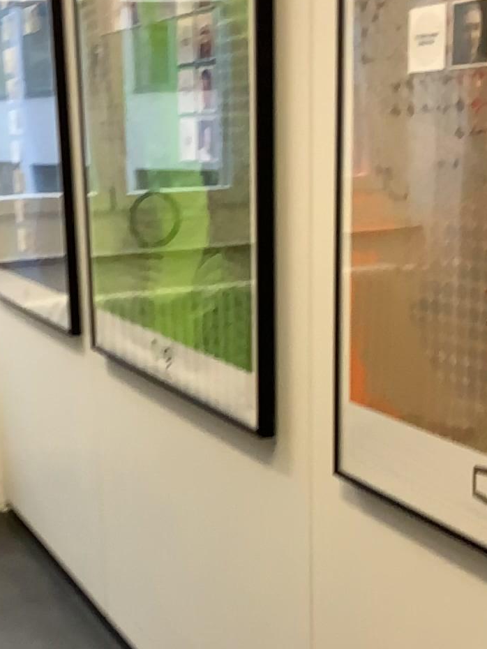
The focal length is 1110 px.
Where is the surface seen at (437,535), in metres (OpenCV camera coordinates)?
(0.26, 0.28, 1.48)

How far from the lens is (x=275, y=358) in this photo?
179 cm

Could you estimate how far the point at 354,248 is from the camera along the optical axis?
5.18 feet

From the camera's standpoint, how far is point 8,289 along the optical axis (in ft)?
10.5

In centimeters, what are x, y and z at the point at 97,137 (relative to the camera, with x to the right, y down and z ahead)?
(-33, -41, 249)

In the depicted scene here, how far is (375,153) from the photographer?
1.52 meters

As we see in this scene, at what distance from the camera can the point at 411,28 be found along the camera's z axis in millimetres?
1420

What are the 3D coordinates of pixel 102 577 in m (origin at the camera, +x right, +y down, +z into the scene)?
(-0.37, 0.66, 2.87)

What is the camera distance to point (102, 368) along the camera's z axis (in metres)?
2.65

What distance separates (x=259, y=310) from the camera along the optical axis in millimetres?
1920

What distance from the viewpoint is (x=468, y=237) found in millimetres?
1349

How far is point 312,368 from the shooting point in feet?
5.70
